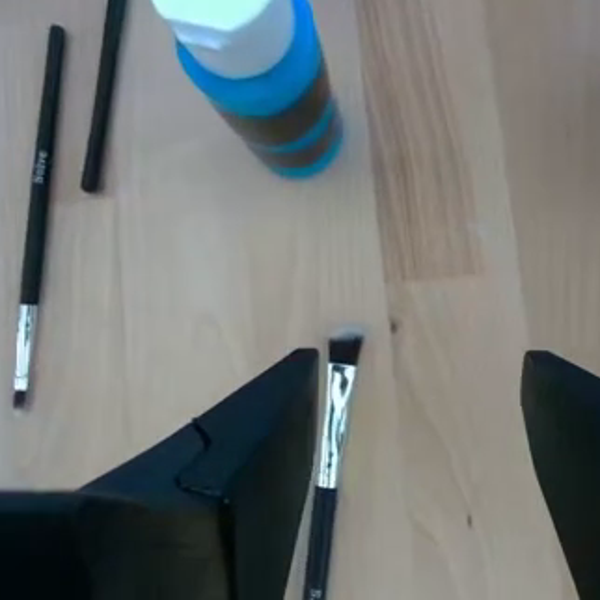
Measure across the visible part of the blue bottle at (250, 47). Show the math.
Physical size: about 3.1 cm
Endpoints: (189, 75), (312, 20)
Size in pixels = sqrt((312 - 189)^2 + (75 - 20)^2) = 135 px
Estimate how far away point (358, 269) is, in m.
0.211
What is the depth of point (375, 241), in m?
0.212
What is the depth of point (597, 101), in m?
0.213
